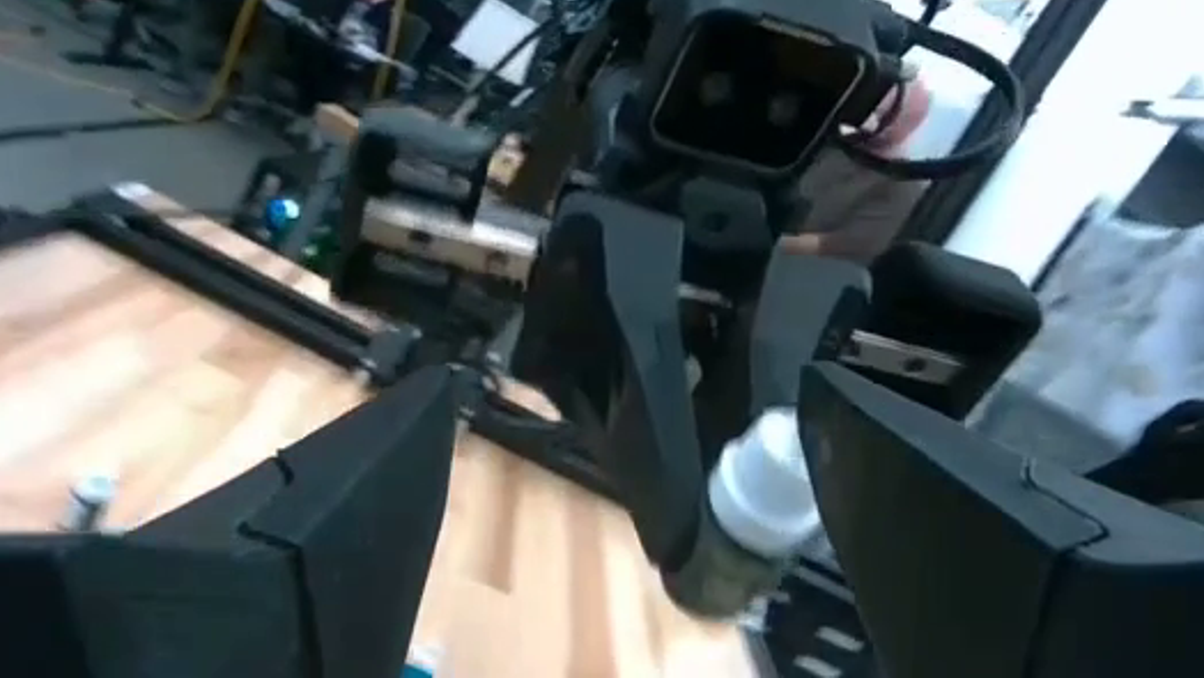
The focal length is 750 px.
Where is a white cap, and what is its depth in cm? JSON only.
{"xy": [761, 497], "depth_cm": 12.0}
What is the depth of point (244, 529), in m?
0.061
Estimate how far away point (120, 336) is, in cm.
59.6
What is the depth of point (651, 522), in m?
0.141
